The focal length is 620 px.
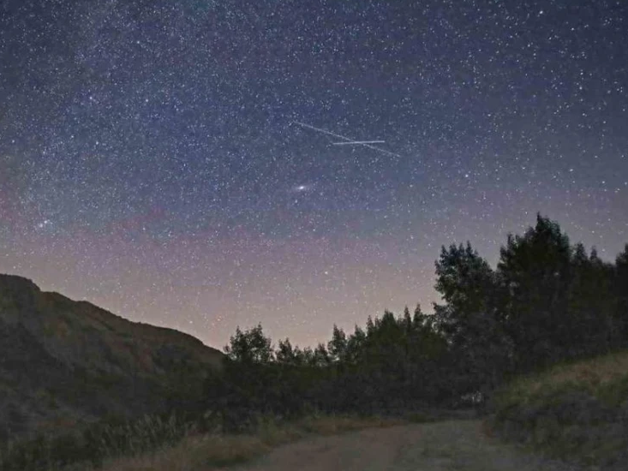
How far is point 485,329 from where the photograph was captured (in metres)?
50.5

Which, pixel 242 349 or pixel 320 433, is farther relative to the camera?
pixel 242 349

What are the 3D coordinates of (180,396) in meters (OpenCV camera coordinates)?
(-8.96, 10.76, 41.26)

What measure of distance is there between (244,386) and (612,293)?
41534 mm

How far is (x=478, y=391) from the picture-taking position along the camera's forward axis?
170 ft

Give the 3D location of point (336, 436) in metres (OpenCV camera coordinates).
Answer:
(0.71, 6.62, 20.70)

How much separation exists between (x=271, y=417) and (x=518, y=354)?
109 ft

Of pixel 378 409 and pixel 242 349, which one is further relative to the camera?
pixel 378 409

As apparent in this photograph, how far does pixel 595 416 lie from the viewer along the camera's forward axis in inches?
447

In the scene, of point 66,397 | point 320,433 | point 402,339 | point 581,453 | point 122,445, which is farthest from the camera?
point 66,397

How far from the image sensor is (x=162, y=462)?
10558mm

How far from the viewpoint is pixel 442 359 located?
55.4 meters

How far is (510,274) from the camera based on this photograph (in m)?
53.1

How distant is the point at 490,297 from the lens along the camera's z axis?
53.2m

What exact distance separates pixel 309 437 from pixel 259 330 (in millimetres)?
17801

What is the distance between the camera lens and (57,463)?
12500 millimetres

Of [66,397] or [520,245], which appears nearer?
[520,245]

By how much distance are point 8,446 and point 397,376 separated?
45.2 meters

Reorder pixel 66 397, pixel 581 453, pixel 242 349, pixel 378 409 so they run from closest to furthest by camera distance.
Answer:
pixel 581 453, pixel 242 349, pixel 378 409, pixel 66 397

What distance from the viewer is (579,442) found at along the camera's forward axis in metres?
10.6

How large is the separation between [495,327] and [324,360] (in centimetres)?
2866

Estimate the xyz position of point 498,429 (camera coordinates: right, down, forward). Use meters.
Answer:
(4.89, 5.18, 17.13)

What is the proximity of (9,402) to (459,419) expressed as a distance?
55.7m
